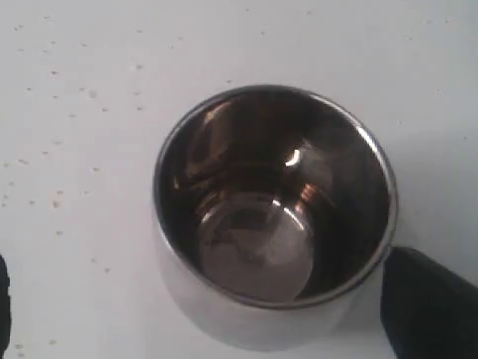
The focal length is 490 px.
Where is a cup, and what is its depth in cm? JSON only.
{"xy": [274, 189], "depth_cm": 20.8}
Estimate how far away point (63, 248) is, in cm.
22.0
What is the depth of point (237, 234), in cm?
20.8
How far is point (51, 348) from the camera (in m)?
0.201
